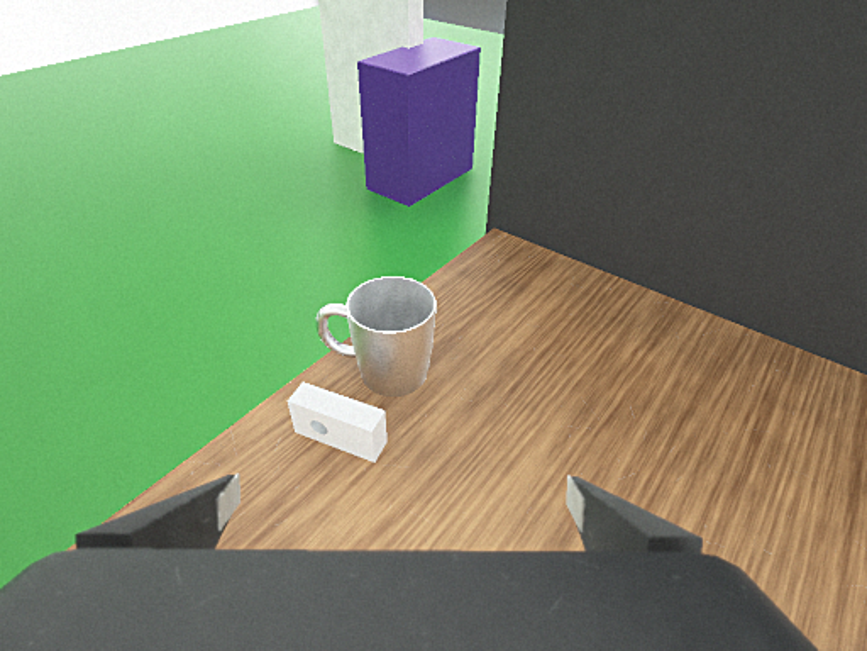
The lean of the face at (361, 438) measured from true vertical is 1 deg.
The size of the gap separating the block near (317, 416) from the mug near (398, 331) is 4 cm.
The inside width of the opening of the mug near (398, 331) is 7 cm.
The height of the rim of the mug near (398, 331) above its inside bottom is 7 cm.
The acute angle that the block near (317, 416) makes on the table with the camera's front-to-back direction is 68 deg.
